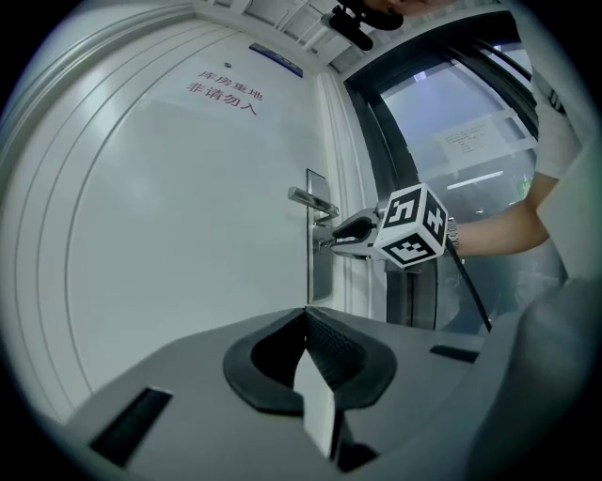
closest to cam between the spot at (x=261, y=171) and the white door at (x=188, y=235)?
Answer: white door at (x=188, y=235)
What is the depth value of the spot at (x=391, y=128) (centimetres)?
Answer: 61.9
Give the depth of the spot at (x=307, y=135) relative to the camera. In centimetres, please.
Answer: 38.1
Which lies at a shorter distance from the camera: the spot at (x=424, y=202) or the spot at (x=192, y=324)?
Answer: spot at (x=424, y=202)
Give me the difference in range between the spot at (x=230, y=164) and the spot at (x=372, y=344), the first being farther. In centimetres, please.
Answer: 17.7
